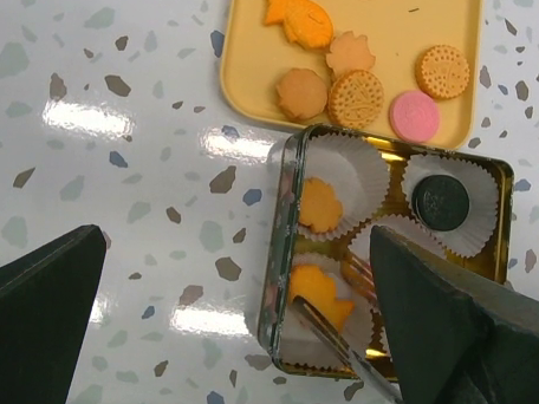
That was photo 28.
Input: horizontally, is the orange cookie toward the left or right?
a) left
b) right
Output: b)
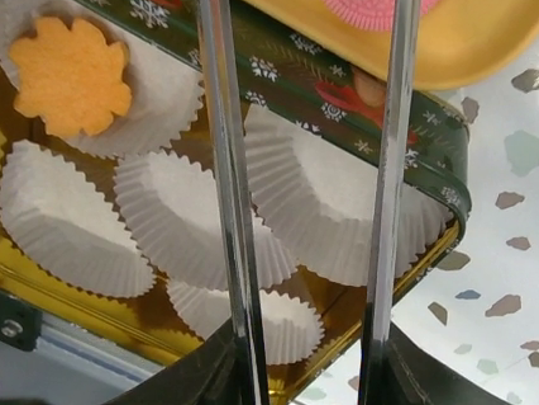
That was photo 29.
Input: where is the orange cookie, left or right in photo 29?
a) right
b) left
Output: b)
